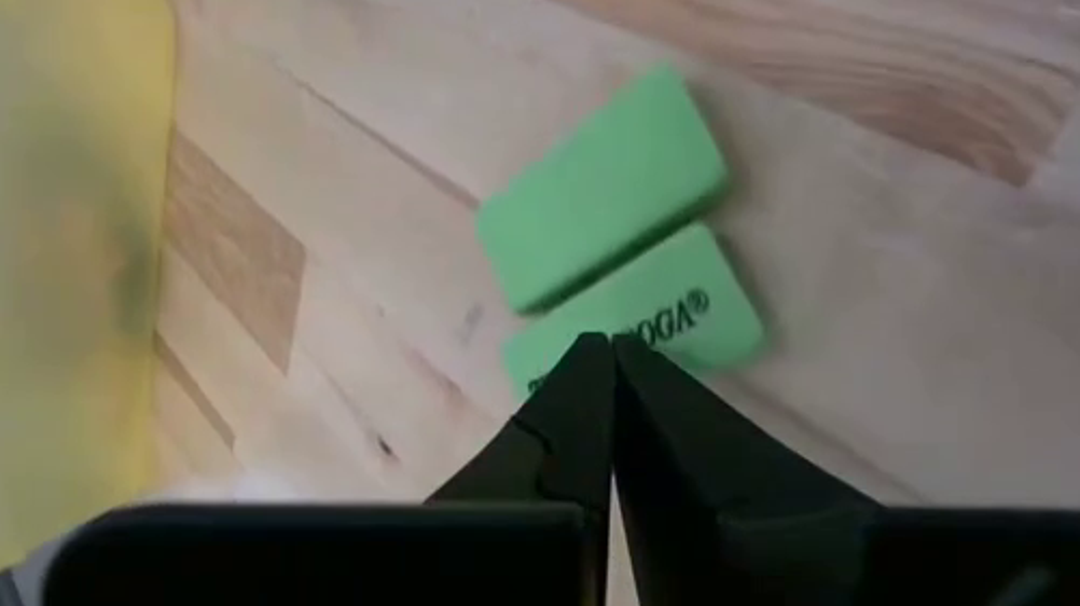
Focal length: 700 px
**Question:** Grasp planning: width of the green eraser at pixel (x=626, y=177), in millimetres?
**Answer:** 22 millimeters.

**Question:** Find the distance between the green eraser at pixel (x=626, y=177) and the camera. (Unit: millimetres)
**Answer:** 112 millimeters.

